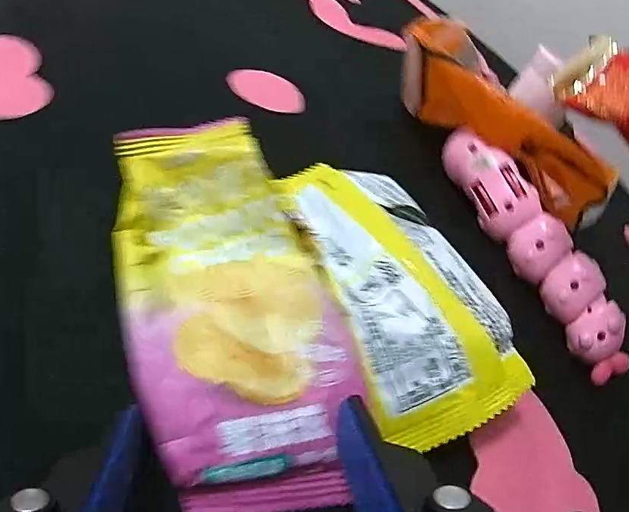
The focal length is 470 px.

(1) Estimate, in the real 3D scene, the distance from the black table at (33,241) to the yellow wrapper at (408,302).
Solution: The actual distance between the black table at (33,241) and the yellow wrapper at (408,302) is close to 13 cm.
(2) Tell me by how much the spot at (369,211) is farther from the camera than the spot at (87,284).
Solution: Depth-wise, the spot at (369,211) exceeds the spot at (87,284) by 4 cm.
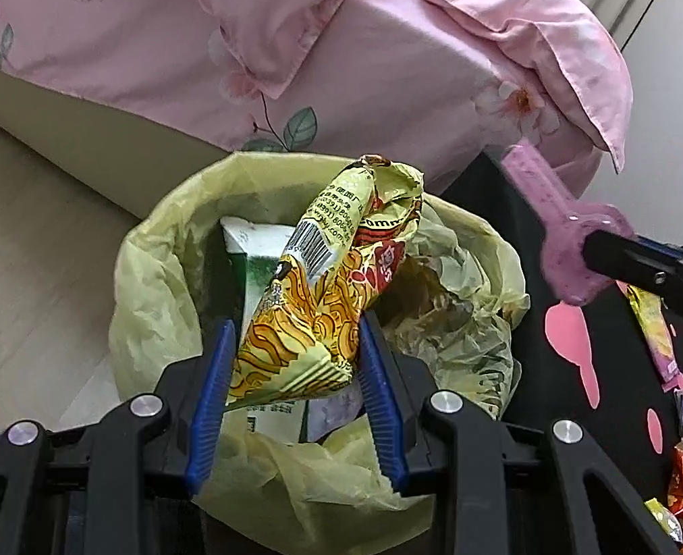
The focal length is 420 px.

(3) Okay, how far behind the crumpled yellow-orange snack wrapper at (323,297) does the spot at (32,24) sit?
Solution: The distance from the camera to the spot at (32,24) exceeds that to the crumpled yellow-orange snack wrapper at (323,297) by 32 cm.
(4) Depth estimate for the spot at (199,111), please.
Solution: The camera is separated from the spot at (199,111) by 51 cm.
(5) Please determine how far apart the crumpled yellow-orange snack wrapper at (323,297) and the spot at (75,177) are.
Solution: Straight-line distance, the crumpled yellow-orange snack wrapper at (323,297) to the spot at (75,177): 84 cm.
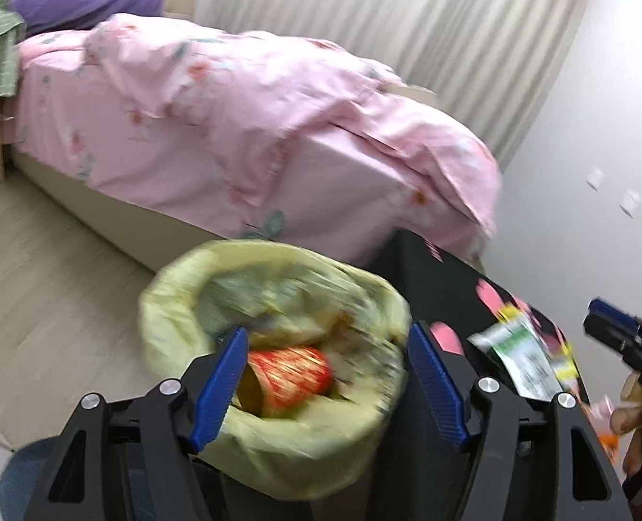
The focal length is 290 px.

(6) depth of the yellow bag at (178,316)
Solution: The yellow bag at (178,316) sits 20 cm from the camera.
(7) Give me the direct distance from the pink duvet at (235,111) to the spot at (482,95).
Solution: A string stretched from the pink duvet at (235,111) to the spot at (482,95) would measure 211 cm.
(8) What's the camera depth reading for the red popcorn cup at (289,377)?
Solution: From the viewpoint of this photo, the red popcorn cup at (289,377) is 24 cm away.
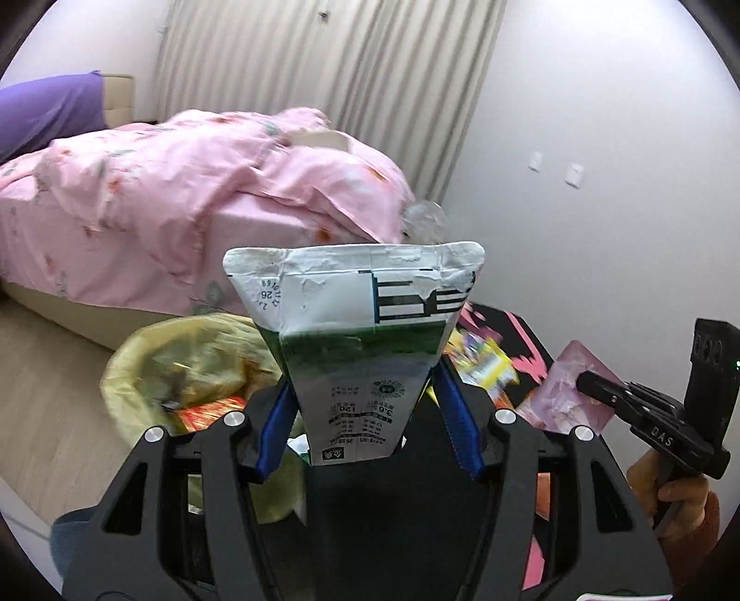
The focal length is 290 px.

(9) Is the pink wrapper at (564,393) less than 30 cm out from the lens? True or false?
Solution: True.
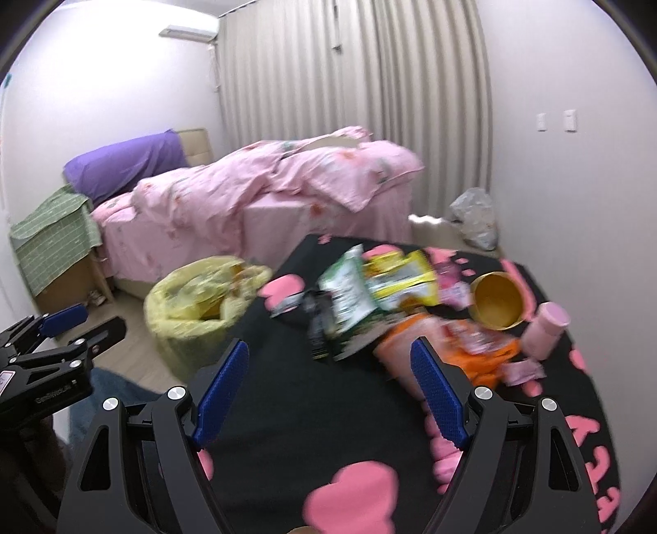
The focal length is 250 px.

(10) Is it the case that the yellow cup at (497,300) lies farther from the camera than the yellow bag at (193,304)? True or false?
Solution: False.
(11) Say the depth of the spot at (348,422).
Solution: The depth at the spot at (348,422) is 21 cm.
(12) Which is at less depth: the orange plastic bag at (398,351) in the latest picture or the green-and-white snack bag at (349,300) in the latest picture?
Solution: Measured from the camera, the closer of the orange plastic bag at (398,351) in the latest picture and the green-and-white snack bag at (349,300) in the latest picture is the orange plastic bag.
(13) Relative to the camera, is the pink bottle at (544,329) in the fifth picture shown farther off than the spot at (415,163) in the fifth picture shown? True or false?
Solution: False.
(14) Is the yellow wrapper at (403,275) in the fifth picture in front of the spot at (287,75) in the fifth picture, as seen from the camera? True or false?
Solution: True.
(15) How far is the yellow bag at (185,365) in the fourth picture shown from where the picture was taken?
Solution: The yellow bag at (185,365) in the fourth picture shown lies at roughly 29 cm from the camera.
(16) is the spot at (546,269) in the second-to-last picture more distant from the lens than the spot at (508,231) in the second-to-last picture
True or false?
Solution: False.
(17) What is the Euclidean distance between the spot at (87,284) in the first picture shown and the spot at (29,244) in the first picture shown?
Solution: The 3D distance between the spot at (87,284) in the first picture shown and the spot at (29,244) in the first picture shown comes to 3 cm.
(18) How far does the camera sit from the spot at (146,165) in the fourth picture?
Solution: Along the camera's viewing axis, the spot at (146,165) in the fourth picture is 35 cm out.
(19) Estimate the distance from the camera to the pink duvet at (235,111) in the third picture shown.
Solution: The depth at the pink duvet at (235,111) in the third picture shown is 38 cm.
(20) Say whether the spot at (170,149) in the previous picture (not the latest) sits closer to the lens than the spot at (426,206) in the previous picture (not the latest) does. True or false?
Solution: True.
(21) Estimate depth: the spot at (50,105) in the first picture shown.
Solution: Along the camera's viewing axis, the spot at (50,105) in the first picture shown is 18 cm out.
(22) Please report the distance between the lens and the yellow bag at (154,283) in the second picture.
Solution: The yellow bag at (154,283) in the second picture lies at roughly 16 cm from the camera.
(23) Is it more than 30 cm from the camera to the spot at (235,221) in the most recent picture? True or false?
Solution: True.
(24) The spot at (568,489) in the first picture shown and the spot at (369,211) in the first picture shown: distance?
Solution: The Euclidean distance from the spot at (568,489) in the first picture shown to the spot at (369,211) in the first picture shown measures 14 cm.
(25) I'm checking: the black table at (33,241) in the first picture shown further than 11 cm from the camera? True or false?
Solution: True.
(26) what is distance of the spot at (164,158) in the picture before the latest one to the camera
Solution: In camera coordinates, the spot at (164,158) in the picture before the latest one has a depth of 39 cm.
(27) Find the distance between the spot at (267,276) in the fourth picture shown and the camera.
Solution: The spot at (267,276) in the fourth picture shown has a depth from the camera of 8 cm.
